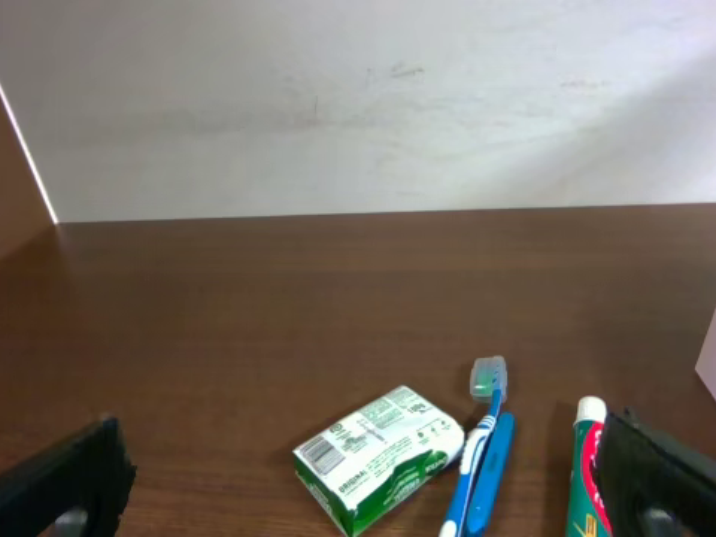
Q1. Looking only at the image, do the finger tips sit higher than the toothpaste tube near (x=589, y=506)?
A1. yes

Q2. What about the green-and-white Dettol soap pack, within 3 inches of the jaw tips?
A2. no

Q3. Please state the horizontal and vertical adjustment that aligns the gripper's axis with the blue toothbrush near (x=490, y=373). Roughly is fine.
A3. right 3 inches; down 5 inches

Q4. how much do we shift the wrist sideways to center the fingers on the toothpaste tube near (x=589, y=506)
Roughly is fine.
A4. right 4 inches

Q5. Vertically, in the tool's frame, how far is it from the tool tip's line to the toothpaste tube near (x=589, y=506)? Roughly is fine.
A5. down 5 inches

